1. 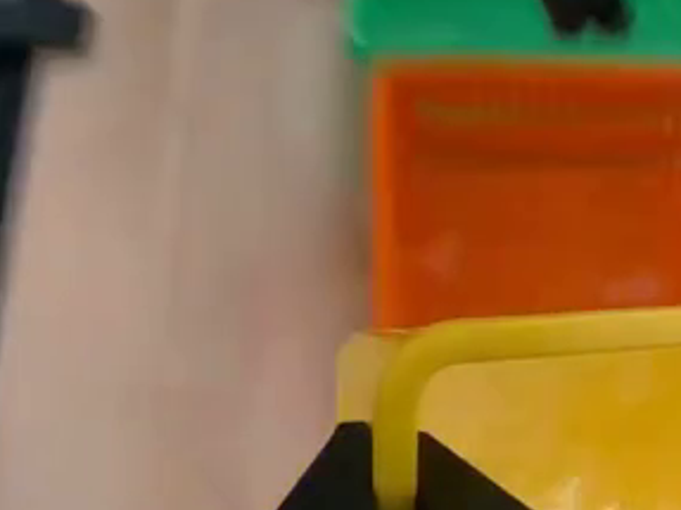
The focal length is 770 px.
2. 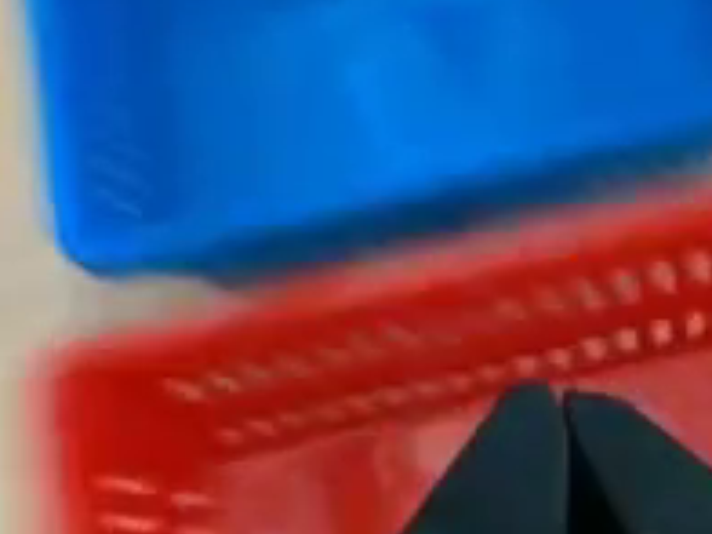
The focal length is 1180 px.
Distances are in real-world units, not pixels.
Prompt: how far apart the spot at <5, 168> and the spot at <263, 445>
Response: 4.0 in

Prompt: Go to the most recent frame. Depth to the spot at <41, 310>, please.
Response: It's roughly 11.5 in from the lens.

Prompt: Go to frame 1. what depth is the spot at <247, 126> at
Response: I'd estimate 13.0 in.

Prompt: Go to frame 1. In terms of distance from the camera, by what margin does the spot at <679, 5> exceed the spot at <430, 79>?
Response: Estimated 2.2 in.

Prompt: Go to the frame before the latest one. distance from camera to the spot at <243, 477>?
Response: It's roughly 10.8 in from the lens.

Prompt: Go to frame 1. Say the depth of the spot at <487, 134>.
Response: Approximately 12.0 in.

